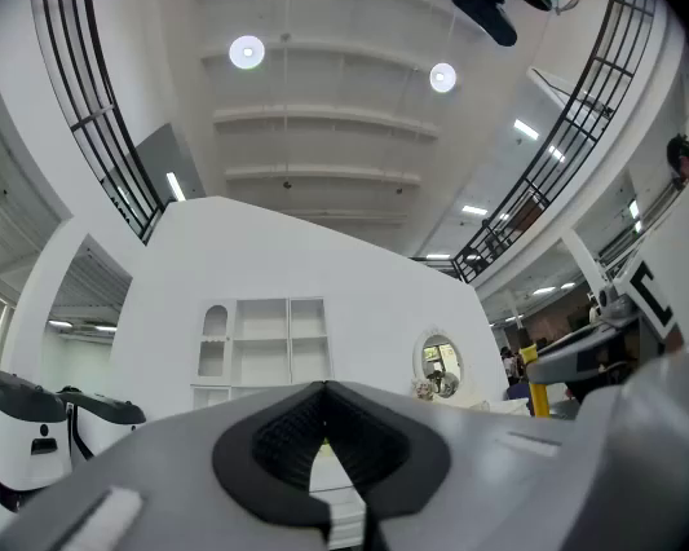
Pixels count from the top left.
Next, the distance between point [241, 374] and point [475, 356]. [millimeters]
2230
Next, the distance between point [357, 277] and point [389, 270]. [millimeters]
407
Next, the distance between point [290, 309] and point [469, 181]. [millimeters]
6294
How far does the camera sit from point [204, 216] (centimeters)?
210.2
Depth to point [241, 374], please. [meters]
1.265
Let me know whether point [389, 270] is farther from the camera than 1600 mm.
Yes
